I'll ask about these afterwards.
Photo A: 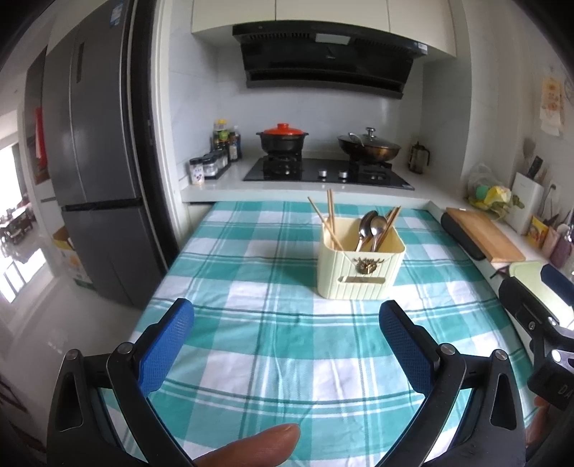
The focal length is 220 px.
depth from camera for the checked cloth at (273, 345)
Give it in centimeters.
Around 35.4 cm.
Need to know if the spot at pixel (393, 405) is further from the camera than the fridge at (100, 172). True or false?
False.
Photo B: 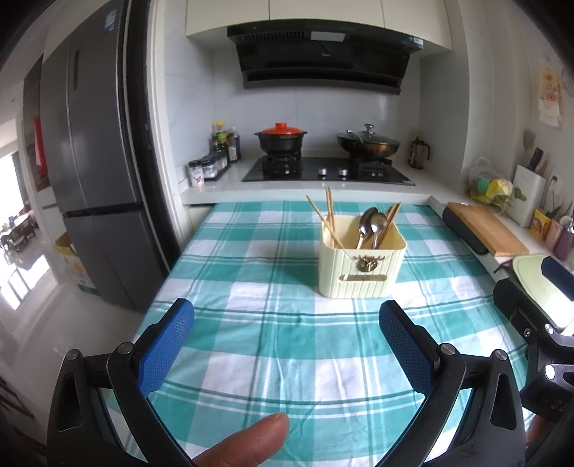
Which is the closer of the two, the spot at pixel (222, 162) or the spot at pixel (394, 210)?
The spot at pixel (394, 210).
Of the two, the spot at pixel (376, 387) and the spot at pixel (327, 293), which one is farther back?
The spot at pixel (327, 293).
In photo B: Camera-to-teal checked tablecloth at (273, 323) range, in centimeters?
Around 39.2 cm.
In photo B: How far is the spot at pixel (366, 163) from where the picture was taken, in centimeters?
Around 95.5 cm.
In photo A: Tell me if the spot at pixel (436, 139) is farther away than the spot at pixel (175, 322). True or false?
True.
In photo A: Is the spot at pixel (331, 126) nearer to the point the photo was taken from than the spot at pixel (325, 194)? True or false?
False.
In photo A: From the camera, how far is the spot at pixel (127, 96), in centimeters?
Around 54.4 cm.
